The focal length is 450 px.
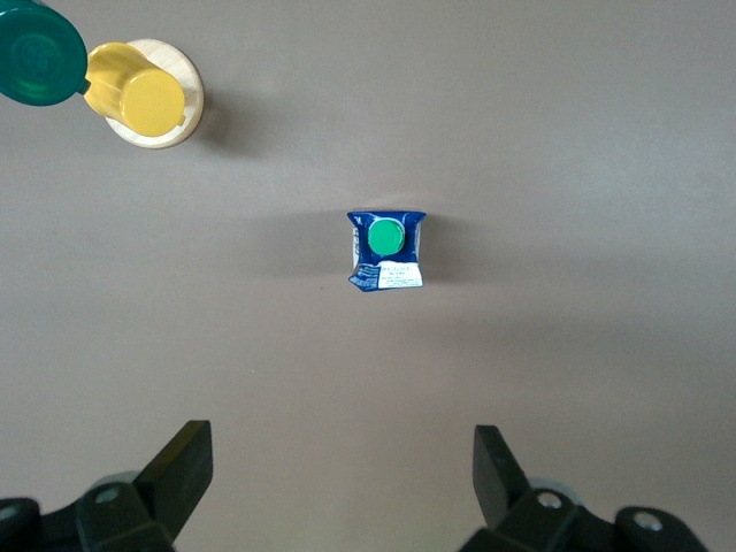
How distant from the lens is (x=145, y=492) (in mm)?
114

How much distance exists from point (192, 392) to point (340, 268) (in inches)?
11.05

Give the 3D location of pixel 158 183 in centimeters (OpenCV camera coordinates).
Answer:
(-28.3, -12.9, 58.7)

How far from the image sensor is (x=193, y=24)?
0.55 metres

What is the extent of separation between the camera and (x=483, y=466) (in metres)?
0.14

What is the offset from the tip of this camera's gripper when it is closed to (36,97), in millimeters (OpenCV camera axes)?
(-263, -212, 196)

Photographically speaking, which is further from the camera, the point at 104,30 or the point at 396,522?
the point at 396,522

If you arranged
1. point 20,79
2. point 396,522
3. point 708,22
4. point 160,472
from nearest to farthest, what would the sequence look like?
1. point 160,472
2. point 20,79
3. point 708,22
4. point 396,522

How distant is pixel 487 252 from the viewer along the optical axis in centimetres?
58.7

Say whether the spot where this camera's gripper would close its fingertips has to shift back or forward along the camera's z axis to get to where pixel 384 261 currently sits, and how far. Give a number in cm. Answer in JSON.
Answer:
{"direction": "forward", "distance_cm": 23.2}

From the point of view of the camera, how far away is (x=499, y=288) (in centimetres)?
59.4

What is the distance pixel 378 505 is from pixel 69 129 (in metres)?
0.67

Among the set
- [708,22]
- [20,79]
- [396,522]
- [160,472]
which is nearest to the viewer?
[160,472]

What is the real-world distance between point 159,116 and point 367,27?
0.908 ft

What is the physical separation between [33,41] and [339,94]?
0.32 m

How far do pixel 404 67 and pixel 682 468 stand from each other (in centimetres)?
67.0

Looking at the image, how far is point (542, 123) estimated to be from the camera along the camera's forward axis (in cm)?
55.8

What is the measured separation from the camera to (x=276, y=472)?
651 millimetres

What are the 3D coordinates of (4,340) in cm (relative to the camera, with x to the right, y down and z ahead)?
(-52.5, 8.6, 63.1)

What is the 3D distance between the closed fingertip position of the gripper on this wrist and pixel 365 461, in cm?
51.8

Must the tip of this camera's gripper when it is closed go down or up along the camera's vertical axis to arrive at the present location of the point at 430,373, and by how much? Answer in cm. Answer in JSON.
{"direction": "down", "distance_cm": 6.5}

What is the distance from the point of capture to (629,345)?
0.60 metres

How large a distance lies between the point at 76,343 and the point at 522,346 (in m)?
0.63

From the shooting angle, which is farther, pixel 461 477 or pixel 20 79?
pixel 461 477

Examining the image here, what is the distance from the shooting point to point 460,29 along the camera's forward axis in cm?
54.4

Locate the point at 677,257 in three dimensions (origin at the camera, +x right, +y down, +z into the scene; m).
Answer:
(0.401, -0.031, 0.579)

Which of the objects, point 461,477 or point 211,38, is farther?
point 461,477
